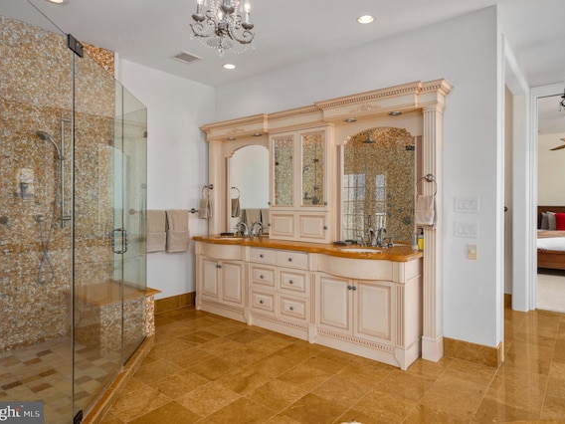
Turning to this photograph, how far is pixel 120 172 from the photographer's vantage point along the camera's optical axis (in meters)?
3.02

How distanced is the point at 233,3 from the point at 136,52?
1.78 meters

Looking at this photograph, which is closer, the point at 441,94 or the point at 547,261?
the point at 441,94

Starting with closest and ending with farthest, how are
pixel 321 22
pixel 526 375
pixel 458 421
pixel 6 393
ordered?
1. pixel 6 393
2. pixel 458 421
3. pixel 526 375
4. pixel 321 22

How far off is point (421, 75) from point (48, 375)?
3.40 m

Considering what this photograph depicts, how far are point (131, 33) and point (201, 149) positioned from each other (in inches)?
65.6

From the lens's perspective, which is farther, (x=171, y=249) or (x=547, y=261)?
(x=547, y=261)

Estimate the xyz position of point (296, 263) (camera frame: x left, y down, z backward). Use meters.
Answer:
(-0.14, 0.48, -3.57)

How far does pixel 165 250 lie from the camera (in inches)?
176

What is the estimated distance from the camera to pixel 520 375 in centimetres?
274

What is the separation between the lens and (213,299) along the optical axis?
438 centimetres

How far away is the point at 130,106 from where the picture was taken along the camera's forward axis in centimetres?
328

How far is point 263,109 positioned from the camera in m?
4.50

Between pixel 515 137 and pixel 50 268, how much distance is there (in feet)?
15.9

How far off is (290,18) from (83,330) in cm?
279

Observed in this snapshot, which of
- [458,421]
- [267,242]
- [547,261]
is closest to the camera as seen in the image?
[458,421]

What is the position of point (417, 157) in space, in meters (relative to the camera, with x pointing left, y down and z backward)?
(-1.20, -0.48, -3.36)

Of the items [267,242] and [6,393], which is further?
[267,242]

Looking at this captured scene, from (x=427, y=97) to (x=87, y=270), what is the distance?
2.80m

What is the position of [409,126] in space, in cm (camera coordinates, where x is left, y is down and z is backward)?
(-111, -75, -332)

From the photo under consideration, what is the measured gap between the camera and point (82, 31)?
351cm

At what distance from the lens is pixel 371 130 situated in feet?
12.0

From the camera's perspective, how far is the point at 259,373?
9.33ft
